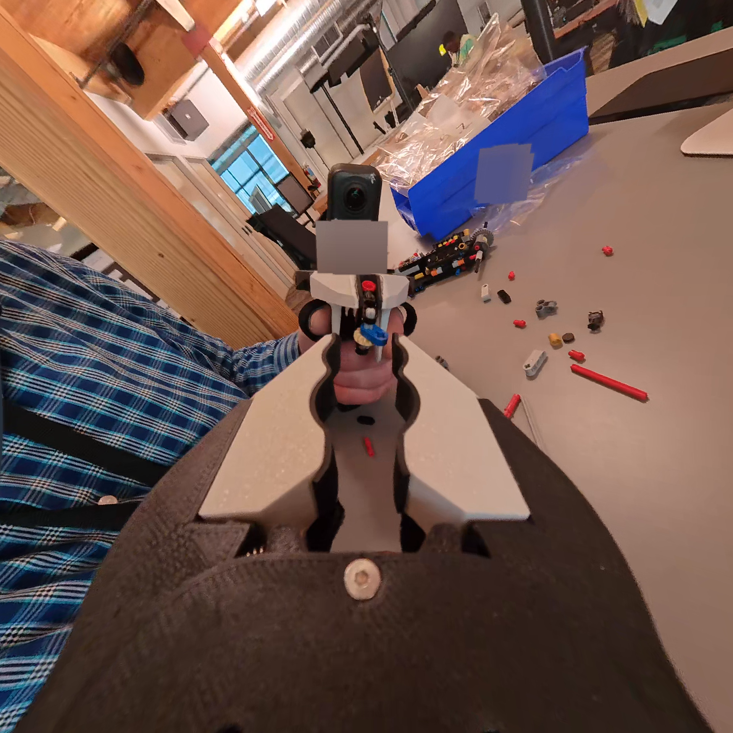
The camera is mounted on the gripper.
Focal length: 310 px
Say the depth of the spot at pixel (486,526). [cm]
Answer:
6.1 centimeters.
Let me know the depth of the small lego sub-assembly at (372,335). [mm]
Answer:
145 millimeters.
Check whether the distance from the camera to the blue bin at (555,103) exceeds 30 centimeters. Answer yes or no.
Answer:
Yes.
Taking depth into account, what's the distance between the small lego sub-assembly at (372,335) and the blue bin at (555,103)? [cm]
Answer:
53.3 centimeters.
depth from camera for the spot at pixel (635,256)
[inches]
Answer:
10.1 inches.
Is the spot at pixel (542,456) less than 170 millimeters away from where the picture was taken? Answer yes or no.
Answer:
Yes.
